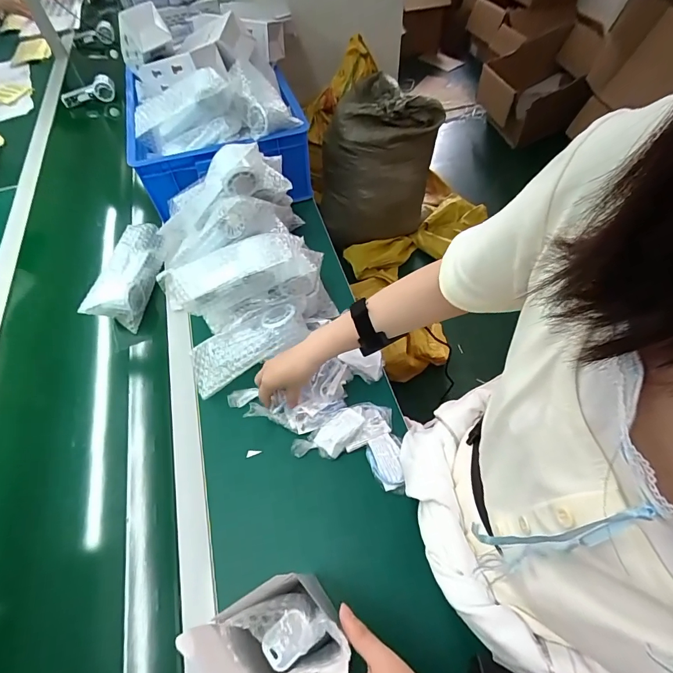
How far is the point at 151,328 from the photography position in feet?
2.450

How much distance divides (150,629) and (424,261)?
1.568 meters

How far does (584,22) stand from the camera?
2078 millimetres

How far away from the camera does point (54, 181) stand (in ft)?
4.711

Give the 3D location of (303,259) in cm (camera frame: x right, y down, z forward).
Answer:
(-5.0, -11.6, 59.2)

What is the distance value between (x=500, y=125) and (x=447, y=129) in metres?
0.325

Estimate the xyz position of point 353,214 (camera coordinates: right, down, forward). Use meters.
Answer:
(0.072, -0.513, 1.640)

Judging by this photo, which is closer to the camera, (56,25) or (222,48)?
(222,48)

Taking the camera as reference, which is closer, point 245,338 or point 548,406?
point 548,406

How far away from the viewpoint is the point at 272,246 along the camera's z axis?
54.7 centimetres

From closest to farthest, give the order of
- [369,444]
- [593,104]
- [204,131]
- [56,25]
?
[369,444]
[204,131]
[56,25]
[593,104]

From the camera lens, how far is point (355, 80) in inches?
62.10

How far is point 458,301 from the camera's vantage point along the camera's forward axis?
342 millimetres

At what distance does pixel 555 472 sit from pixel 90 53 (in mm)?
1980

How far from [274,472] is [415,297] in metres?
0.317

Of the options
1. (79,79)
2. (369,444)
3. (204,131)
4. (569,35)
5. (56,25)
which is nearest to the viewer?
(369,444)

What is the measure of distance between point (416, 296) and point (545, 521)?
283mm

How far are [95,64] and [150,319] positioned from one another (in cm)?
139.7

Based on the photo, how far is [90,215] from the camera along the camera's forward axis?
62.49 inches

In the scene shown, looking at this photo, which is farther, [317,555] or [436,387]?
[436,387]

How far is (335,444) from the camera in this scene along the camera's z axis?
1.783ft

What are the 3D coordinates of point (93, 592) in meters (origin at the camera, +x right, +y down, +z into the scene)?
(-0.502, 0.530, 0.810)

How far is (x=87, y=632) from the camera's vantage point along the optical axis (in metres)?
0.756
